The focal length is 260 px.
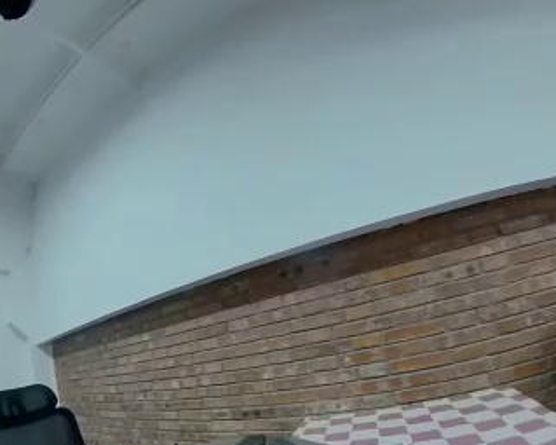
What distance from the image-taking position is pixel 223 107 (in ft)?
4.590

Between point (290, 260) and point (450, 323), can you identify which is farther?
point (290, 260)

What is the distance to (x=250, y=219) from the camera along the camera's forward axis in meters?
1.113

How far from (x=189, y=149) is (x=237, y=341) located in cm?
101.9

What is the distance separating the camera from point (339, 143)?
1075mm

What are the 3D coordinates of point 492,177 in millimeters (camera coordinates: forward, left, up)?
(819, -741, 203)

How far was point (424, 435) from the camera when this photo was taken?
0.503m

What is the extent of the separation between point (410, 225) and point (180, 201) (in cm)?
105.3

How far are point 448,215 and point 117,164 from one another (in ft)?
6.221

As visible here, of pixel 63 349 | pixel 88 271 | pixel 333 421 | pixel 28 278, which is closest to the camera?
pixel 333 421

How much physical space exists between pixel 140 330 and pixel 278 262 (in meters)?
0.944

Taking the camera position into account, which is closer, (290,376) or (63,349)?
(290,376)

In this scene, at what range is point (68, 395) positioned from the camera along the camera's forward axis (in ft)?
4.854

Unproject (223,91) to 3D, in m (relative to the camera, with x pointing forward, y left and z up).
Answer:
(1.445, 0.283, 0.724)

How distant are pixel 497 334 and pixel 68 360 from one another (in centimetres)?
274.7

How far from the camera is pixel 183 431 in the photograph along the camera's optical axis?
3.365ft

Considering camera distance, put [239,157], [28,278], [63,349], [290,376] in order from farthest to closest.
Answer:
[28,278]
[63,349]
[239,157]
[290,376]

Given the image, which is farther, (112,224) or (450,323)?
(112,224)

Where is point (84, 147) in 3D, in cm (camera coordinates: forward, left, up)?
(200.2, 160.1, 72.8)

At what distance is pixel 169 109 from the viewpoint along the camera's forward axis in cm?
159.9

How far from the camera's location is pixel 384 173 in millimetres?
965

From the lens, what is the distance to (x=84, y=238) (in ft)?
5.303

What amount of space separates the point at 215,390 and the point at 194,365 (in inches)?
6.73
